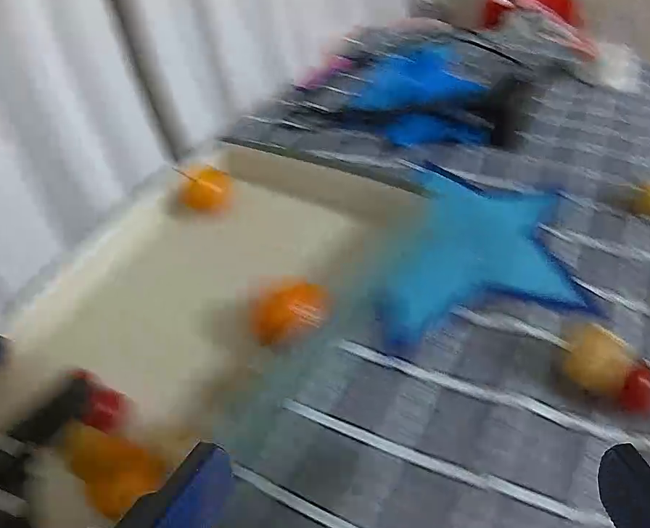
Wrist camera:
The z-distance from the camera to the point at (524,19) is 971 mm.
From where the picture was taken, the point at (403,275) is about 234 mm away.
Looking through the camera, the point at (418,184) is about 239 mm away.
